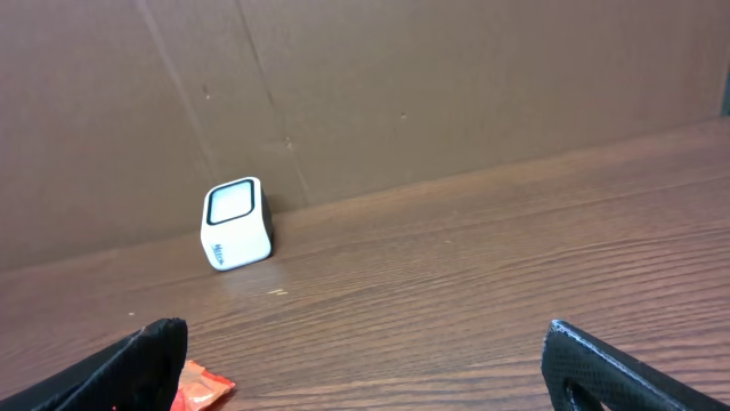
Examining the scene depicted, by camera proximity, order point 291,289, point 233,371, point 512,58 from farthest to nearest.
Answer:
point 512,58 > point 291,289 > point 233,371

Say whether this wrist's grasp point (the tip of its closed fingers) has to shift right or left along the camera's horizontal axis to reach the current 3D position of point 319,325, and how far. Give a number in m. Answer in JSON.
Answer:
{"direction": "left", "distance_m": 0.043}

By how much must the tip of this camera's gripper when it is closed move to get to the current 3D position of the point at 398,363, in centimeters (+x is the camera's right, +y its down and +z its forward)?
(3.2, 10.1, 21.8)

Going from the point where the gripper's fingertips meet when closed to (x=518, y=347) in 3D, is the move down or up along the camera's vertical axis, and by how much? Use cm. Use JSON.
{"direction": "down", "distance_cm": 8.1}

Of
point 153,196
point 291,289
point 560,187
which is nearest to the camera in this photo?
point 291,289

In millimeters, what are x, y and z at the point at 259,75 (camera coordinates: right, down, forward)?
(-159, -199, 576)

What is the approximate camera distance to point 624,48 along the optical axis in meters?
0.531

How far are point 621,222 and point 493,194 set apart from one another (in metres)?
0.162

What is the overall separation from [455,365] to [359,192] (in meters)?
0.393

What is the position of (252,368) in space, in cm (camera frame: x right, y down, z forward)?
(-10.4, 15.6, 35.0)

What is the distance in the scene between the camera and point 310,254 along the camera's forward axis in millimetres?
514

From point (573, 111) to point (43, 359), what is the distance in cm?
80.2

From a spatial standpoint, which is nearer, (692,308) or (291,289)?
(692,308)

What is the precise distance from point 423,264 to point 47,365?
1.512ft

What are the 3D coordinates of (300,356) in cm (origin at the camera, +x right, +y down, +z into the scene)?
(-5.8, 14.4, 34.8)

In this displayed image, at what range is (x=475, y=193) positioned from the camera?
548 mm

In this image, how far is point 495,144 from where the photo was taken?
602mm

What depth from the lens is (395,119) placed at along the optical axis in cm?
59.3

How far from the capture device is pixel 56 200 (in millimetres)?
692

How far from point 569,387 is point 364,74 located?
1.776 ft

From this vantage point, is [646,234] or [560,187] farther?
[560,187]

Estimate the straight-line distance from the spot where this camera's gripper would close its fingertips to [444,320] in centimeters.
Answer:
27.1

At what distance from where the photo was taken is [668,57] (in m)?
0.533

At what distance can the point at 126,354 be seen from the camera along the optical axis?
0.073 meters

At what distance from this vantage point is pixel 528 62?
54.6 centimetres

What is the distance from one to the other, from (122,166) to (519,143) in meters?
0.685

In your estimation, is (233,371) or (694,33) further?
(694,33)
